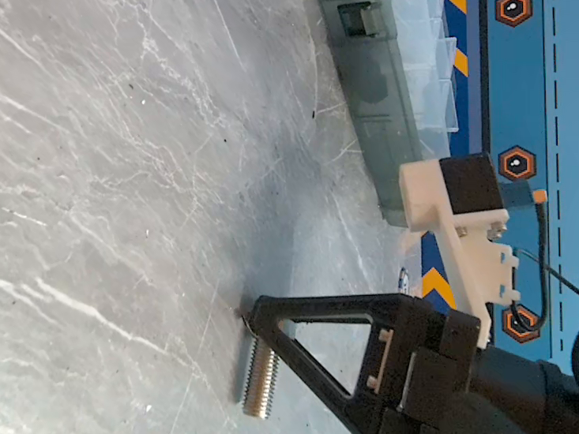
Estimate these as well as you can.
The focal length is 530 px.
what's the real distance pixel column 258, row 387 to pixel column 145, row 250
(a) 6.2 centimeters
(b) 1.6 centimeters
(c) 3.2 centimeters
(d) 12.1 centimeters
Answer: d
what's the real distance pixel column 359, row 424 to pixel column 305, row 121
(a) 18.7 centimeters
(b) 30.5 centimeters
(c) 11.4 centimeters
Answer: a
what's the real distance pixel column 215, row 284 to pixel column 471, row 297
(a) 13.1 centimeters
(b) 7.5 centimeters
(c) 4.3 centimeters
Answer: a
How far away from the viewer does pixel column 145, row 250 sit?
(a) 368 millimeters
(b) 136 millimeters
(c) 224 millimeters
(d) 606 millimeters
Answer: c
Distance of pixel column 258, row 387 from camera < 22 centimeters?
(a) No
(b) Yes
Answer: a
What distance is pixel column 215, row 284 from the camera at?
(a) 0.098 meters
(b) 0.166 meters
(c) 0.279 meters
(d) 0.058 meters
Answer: c
